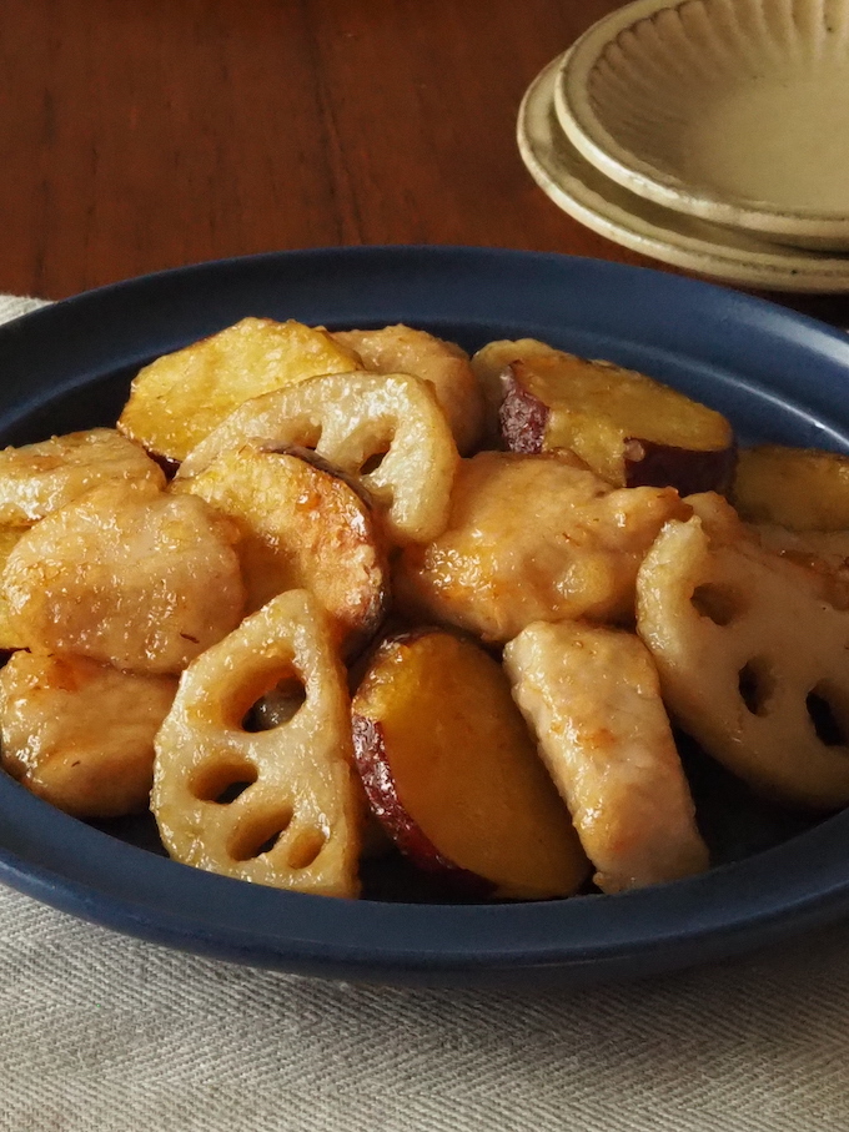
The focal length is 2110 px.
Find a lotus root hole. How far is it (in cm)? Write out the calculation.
Pixel: (259, 833)
Edges: (230, 855), (291, 809)
Size in the image = sqrt((291 - 230)^2 + (855 - 809)^2) = 76 px
Actual size: about 1.4 cm
Distance = focal length * actual size / size in the image = 2110 * 1.4 / 76 = 38.9 cm
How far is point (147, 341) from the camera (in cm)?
51.0
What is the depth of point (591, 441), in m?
0.44
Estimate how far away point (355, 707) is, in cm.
38.2
